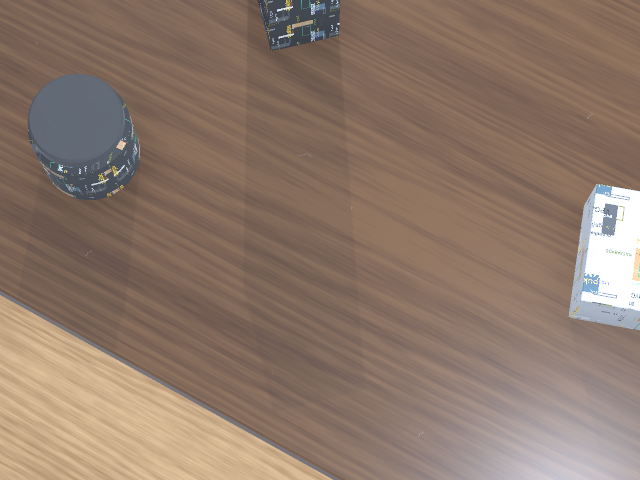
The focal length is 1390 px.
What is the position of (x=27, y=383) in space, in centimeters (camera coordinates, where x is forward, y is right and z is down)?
(208.3, -43.7, 21.4)

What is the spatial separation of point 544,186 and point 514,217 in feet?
0.132

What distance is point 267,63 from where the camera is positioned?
4.180 ft

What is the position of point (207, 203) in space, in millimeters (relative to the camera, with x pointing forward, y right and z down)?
(1235, -100, -32)

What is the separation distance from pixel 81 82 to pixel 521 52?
402 mm

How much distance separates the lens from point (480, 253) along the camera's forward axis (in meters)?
1.222

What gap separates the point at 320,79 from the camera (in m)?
1.270

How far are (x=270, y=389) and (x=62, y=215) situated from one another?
0.242 m

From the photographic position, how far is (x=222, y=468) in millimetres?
2047

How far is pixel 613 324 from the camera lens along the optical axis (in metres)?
1.200

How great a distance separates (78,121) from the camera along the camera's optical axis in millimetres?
1156

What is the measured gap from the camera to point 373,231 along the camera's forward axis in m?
1.228

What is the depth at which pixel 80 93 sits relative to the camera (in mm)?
1163

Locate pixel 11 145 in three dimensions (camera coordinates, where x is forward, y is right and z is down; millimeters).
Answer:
(1251, -277, -85)

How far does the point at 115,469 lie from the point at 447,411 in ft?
3.197

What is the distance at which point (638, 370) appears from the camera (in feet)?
3.913

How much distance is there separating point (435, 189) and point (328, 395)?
0.208 m

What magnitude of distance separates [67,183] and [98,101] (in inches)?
3.18
